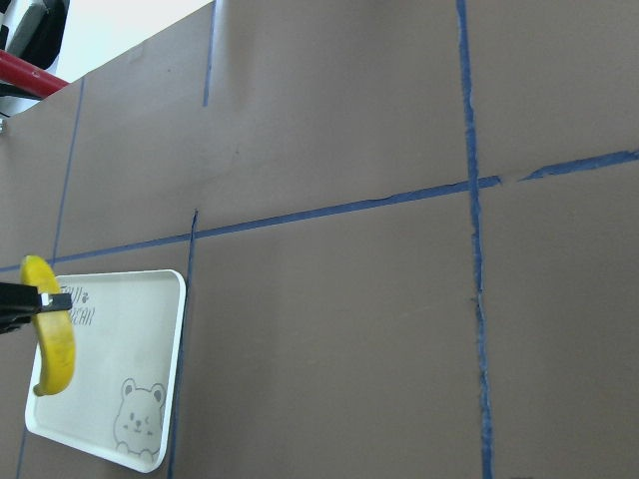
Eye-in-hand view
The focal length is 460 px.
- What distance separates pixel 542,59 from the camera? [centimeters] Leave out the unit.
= 42.9
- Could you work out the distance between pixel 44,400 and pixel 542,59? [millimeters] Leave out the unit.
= 889
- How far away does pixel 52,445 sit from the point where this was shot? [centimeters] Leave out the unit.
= 75.2
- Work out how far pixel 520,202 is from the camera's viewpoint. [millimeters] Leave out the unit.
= 413
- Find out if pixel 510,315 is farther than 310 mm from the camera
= yes
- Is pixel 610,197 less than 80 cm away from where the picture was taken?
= yes
